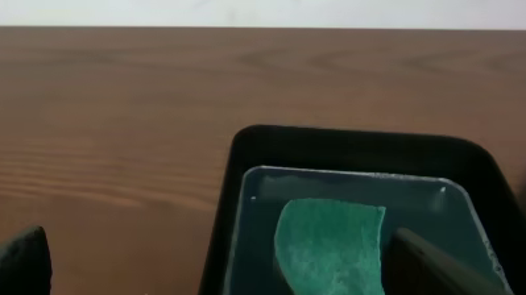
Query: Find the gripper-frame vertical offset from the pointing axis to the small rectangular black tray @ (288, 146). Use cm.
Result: 11.2 cm down.
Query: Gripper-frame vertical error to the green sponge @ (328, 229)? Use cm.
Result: 11.3 cm down.
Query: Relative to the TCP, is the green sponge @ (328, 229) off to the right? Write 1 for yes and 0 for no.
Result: 1
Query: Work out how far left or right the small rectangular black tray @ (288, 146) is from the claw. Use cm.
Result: 5.6 cm right.
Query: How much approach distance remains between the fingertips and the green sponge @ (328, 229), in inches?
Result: 5.0 in.
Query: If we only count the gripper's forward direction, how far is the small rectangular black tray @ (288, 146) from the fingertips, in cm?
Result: 21.9 cm.
